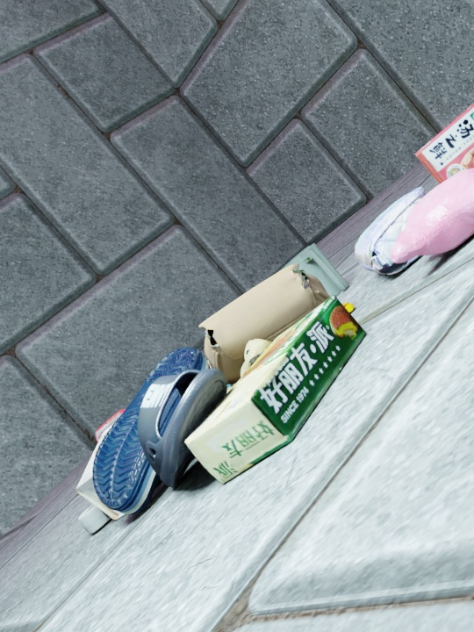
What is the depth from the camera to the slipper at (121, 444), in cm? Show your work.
Edge pixels: (182, 347), (112, 509)
Physical span across the view ≈ 24.4 cm
Span in pixels = √((182 - 112)² + (509 - 347)²) = 176 px
Focal length ≈ 810 px
Distance from the camera = focal length · physical span / span in pixels = 810 · 24.4 / 176 = 112.3 cm
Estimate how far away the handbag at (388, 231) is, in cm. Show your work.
Edge pixels: (354, 255), (424, 191)
Physical span across the view ≈ 14.2 cm
Span in pixels = √((424 - 354)² + (255 - 191)²) = 95 px
Distance from the camera = focal length · physical span / span in pixels = 810 · 14.2 / 95 = 121.1 cm
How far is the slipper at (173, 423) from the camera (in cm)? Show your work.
Edge pixels: (219, 369), (162, 482)
Physical span across the view ≈ 14.7 cm
Span in pixels = √((219 - 162)² + (482 - 369)²) = 127 px
Distance from the camera = focal length · physical span / span in pixels = 810 · 14.7 / 127 = 93.8 cm
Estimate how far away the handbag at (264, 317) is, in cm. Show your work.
Edge pixels: (209, 365), (310, 275)
Physical span across the view ≈ 19.7 cm
Span in pixels = √((310 - 209)² + (365 - 275)²) = 135 px
Distance from the camera = focal length · physical span / span in pixels = 810 · 19.7 / 135 = 118.2 cm
